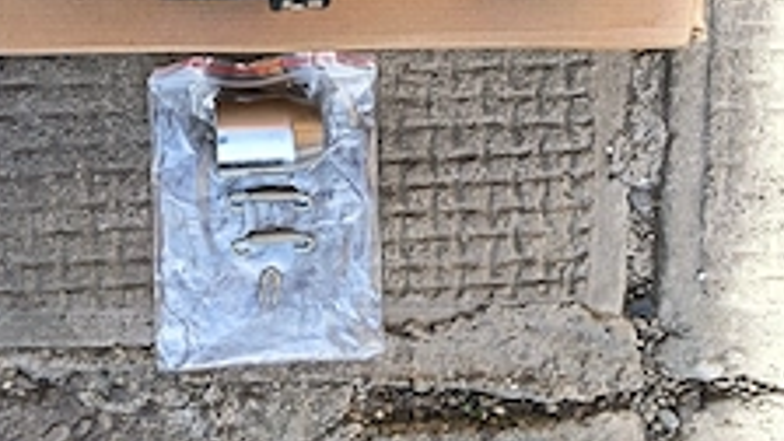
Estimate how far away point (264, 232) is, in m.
0.59
